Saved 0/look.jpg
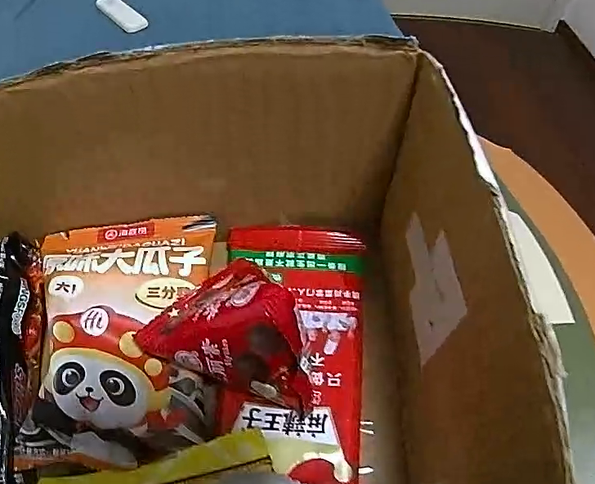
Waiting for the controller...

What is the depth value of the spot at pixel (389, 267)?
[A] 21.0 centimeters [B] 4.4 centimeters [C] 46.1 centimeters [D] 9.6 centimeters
A
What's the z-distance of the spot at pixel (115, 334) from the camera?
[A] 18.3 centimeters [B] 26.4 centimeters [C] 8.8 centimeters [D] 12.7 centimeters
A
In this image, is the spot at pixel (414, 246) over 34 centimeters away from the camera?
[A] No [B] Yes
A
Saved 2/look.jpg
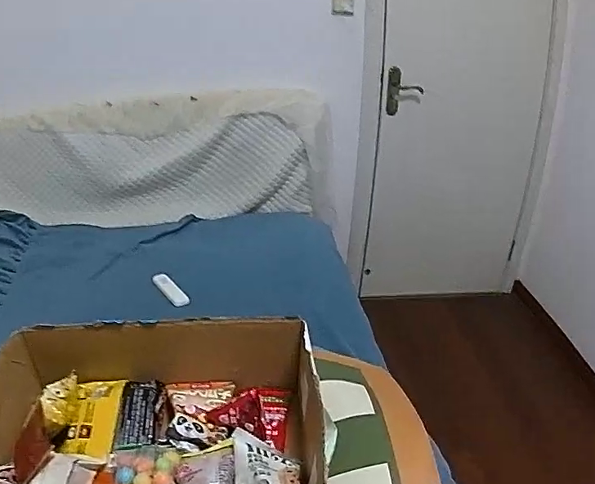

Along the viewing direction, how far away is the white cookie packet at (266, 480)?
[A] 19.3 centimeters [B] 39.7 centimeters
B
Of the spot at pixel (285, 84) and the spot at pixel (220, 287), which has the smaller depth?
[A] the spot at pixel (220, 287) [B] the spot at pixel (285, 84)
A
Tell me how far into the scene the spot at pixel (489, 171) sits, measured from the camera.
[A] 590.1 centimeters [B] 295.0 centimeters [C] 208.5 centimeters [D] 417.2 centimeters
C
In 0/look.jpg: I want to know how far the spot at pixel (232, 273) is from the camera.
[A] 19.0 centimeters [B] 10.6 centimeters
A
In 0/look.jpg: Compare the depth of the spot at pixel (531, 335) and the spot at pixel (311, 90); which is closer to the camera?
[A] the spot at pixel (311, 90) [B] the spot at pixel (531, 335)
B
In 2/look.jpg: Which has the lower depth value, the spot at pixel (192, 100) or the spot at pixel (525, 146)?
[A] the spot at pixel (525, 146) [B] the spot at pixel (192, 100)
B
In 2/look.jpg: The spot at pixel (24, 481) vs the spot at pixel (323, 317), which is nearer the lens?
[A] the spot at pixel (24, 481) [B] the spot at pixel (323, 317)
A
